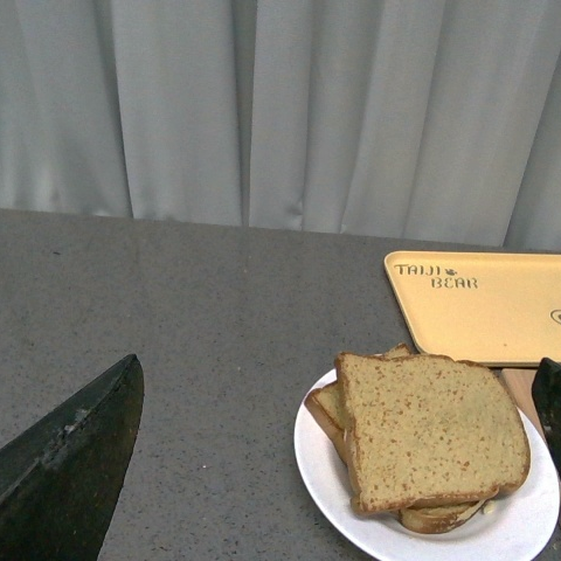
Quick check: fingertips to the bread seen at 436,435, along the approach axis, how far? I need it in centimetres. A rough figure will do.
About 16cm
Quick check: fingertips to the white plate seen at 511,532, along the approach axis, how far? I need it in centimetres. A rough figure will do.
About 11cm
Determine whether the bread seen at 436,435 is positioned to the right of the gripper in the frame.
Yep
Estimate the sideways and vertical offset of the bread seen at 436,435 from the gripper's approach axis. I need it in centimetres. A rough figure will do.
Right by 10cm; down by 20cm
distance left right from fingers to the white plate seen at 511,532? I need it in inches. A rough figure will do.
Right by 6in
